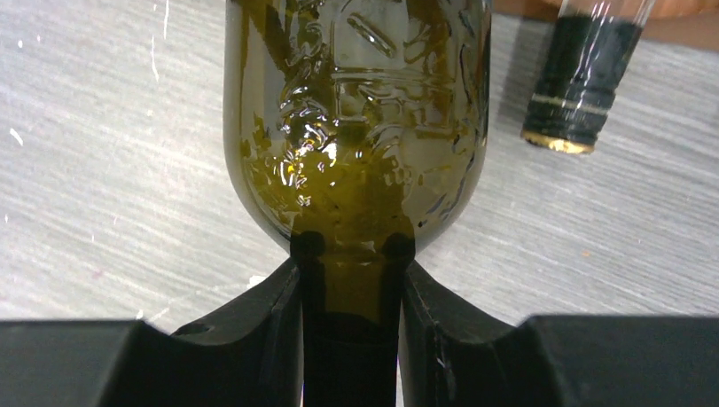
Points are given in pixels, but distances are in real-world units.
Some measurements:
distance from the spot at pixel (251, 254) to the spot at pixel (139, 316):
8.6 centimeters
the spot at pixel (702, 206) distance from lens:
18.3 centimeters
range to the spot at pixel (142, 33):
19.8 centimeters
measured distance the spot at pixel (702, 206) to the spot at pixel (212, 293):
26.0 centimeters
the spot at pixel (148, 22) z distance from camera:
19.6 centimeters
the spot at pixel (113, 280) to the spot at pixel (148, 22) straight line:
14.9 centimeters
